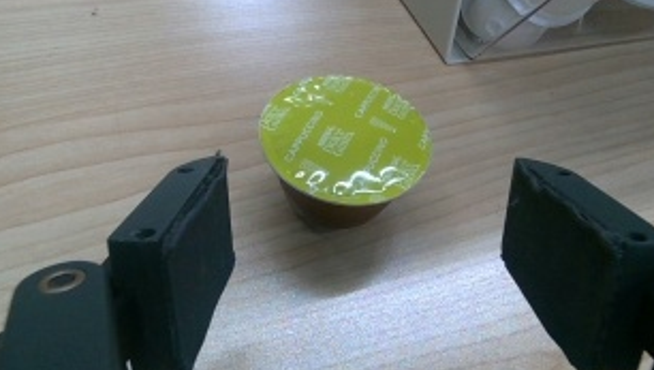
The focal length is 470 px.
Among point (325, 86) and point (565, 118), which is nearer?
point (325, 86)

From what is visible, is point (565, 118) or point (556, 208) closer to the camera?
point (556, 208)

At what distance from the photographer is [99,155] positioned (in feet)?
0.566

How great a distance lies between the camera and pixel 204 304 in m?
0.089

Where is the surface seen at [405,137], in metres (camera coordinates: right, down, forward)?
(0.024, -0.014, 0.143)

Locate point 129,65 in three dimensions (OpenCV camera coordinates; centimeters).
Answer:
(-8.5, -5.1, 20.2)

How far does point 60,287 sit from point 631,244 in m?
0.088

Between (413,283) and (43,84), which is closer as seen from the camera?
(413,283)

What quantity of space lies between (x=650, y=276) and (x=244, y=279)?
0.111 m

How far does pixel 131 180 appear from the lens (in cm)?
16.7

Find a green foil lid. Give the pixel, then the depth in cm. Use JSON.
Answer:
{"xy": [345, 150], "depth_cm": 13.7}

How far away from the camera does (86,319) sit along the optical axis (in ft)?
0.206

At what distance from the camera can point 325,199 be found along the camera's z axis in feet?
0.418

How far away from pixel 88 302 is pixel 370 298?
9.8 cm

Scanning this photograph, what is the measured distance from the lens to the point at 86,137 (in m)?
0.176

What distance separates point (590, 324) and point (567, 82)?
18.5cm

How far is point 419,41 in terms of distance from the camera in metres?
0.234

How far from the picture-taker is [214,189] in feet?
0.314
